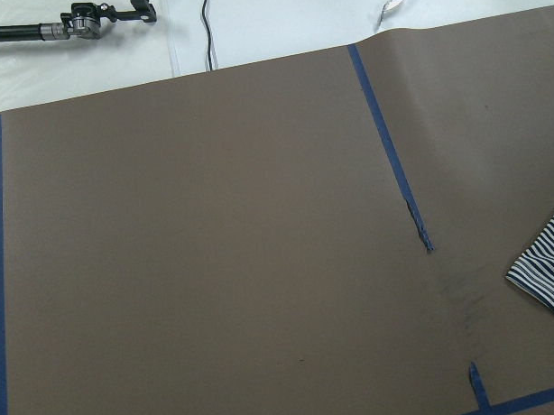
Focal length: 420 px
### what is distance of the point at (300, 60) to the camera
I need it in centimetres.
Estimated at 47.9 cm.

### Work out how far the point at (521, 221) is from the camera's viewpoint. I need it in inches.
I'd say 16.4 in.

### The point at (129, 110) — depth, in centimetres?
The depth is 45.6 cm.

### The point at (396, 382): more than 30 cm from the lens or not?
Yep

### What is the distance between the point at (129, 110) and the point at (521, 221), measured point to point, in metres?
0.421 m or so.

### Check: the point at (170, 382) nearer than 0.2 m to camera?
Nope

